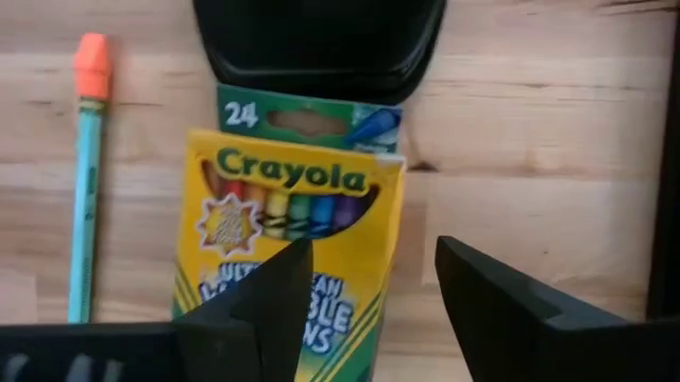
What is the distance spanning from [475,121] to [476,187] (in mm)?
25

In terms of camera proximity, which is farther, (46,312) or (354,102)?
(46,312)

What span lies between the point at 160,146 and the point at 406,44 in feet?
0.353

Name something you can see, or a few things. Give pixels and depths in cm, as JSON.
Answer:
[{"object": "black mount", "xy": [318, 42], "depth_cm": 12.7}]

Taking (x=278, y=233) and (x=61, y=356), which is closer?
(x=61, y=356)

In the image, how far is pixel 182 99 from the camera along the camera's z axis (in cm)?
14.2

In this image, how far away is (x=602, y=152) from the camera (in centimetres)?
12.9

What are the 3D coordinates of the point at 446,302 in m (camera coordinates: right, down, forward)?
(0.028, 0.032, 0.097)

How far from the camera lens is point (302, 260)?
0.087 meters

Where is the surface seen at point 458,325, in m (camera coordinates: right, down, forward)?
(0.029, 0.035, 0.090)

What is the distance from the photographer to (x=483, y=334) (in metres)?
0.077

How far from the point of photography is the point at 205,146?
0.112m

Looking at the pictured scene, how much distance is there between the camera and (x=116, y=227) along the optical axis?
150 mm

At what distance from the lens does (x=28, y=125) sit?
15.0cm

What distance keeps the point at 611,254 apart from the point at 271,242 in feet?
0.418

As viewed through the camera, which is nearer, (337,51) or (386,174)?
(386,174)

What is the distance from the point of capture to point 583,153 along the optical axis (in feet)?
0.424
